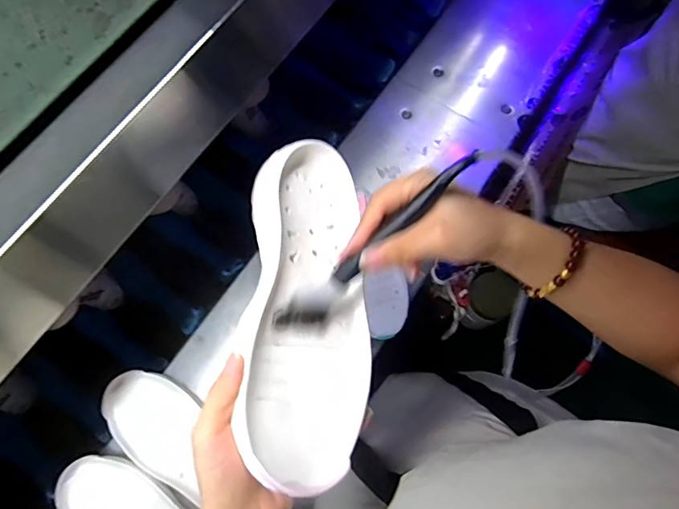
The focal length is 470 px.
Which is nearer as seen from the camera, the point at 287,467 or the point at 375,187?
the point at 287,467

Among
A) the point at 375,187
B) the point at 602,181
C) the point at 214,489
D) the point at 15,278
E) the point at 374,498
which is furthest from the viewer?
the point at 602,181

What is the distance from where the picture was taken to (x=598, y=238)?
3.033 feet

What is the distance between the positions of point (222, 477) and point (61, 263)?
0.472m

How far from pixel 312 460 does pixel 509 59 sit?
801 mm

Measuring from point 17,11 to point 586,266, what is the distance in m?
0.440

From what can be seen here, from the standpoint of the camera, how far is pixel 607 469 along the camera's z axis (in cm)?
24.1

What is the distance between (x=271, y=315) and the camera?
0.330 metres

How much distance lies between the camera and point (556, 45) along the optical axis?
0.844 meters

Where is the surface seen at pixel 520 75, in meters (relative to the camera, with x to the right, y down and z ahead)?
(0.322, -0.320, 0.839)

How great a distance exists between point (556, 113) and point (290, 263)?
80.2 centimetres

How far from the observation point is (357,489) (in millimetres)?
469

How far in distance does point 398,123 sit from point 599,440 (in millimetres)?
607

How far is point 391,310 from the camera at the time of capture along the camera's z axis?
65.0 centimetres

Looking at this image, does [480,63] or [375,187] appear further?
[480,63]

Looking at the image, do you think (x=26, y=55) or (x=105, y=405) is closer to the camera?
(x=26, y=55)

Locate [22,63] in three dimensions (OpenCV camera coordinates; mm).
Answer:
(-219, -132, 328)

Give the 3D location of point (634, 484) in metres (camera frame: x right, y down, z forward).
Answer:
(0.140, 0.109, 0.223)

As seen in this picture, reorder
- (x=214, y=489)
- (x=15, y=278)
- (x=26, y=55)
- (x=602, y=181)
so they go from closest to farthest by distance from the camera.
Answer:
1. (x=214, y=489)
2. (x=26, y=55)
3. (x=15, y=278)
4. (x=602, y=181)

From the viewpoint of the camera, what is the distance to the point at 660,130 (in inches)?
28.30

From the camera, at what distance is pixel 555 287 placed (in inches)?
13.05

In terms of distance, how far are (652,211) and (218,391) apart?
81.8 cm

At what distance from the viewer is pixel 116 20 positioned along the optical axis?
1.112ft
